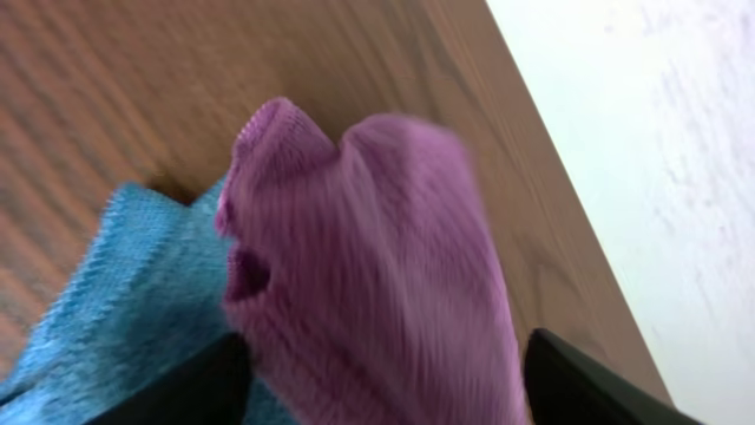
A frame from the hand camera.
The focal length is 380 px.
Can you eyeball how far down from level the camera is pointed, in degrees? 53°
